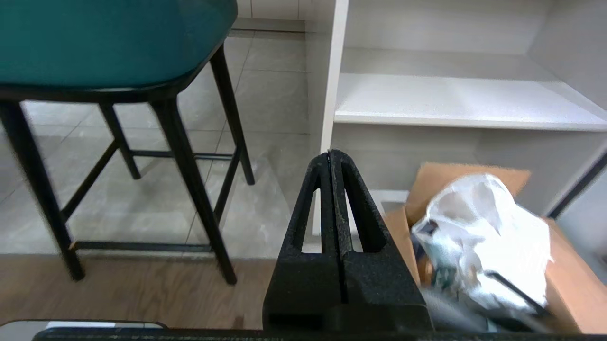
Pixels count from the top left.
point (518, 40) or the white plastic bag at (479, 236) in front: the white plastic bag at (479, 236)
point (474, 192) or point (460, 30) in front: point (474, 192)
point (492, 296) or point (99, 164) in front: point (492, 296)
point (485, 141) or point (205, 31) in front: point (205, 31)
